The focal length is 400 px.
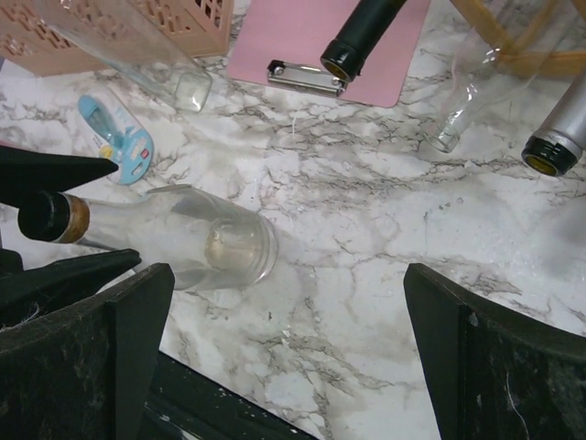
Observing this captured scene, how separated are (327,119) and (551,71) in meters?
0.215

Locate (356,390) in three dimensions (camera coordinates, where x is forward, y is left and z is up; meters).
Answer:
(0.391, -0.063, -0.170)

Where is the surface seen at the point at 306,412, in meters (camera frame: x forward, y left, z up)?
(0.405, -0.014, -0.198)

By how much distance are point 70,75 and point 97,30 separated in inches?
11.31

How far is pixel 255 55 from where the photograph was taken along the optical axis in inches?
19.11

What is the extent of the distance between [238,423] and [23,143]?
0.517 m

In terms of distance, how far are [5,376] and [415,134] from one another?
40.1 centimetres

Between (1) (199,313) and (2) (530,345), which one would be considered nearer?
(2) (530,345)

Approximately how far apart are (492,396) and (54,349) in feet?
0.296

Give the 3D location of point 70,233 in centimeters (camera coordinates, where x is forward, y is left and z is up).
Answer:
(22.5, 12.5, -0.7)

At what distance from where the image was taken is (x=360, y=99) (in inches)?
17.02

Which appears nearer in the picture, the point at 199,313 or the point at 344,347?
the point at 344,347

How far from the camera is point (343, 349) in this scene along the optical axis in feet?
1.317

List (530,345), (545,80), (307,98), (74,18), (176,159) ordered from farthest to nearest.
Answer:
1. (176,159)
2. (307,98)
3. (545,80)
4. (74,18)
5. (530,345)

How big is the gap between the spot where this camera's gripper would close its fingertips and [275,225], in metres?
0.298

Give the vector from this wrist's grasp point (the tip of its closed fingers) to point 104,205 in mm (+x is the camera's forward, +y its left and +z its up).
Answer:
(92, 112, 28)

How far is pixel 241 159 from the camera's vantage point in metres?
0.474

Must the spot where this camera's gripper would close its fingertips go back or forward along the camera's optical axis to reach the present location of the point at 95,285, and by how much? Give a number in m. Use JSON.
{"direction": "forward", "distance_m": 0.082}

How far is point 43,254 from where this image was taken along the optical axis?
560 millimetres

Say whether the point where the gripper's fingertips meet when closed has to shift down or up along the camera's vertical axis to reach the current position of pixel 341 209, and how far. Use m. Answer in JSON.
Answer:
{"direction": "up", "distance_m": 0.031}

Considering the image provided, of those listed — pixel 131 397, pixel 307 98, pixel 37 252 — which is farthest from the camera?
pixel 37 252

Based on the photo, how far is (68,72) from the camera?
58.8cm

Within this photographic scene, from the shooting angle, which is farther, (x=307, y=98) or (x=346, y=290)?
(x=307, y=98)

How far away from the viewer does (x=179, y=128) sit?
512mm

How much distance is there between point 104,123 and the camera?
54.3 centimetres

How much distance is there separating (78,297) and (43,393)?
0.175 meters

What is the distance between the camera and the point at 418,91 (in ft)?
1.357
